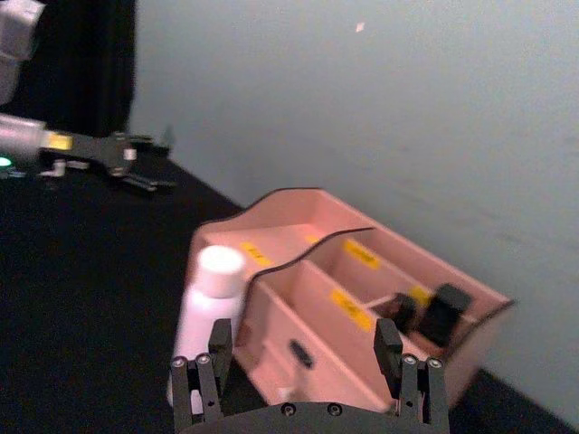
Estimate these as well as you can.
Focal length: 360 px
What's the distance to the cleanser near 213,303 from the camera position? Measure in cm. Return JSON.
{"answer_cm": 25.7}
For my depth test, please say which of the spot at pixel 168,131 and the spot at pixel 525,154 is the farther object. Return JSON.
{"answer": "spot at pixel 168,131"}
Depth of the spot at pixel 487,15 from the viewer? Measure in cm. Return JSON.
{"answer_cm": 40.4}
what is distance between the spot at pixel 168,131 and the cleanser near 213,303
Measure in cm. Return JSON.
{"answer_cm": 75.0}
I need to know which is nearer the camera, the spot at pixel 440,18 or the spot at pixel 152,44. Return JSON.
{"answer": "spot at pixel 440,18"}
